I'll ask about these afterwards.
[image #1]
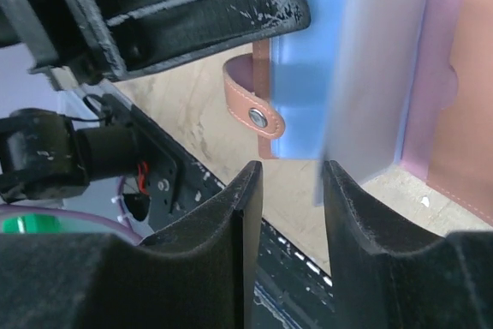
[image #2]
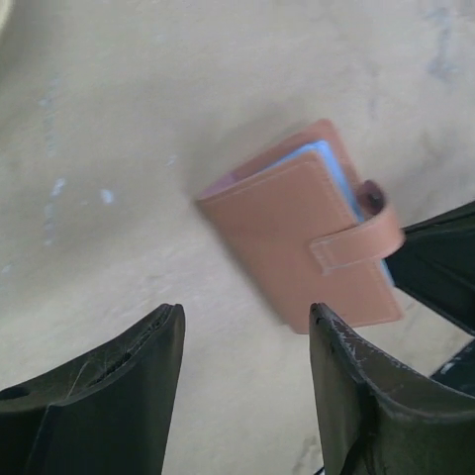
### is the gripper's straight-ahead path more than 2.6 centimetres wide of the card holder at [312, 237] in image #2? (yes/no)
Yes

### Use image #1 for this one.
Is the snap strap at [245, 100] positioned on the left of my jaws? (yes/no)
Yes

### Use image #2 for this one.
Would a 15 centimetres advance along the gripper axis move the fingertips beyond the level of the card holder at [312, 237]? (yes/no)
Yes

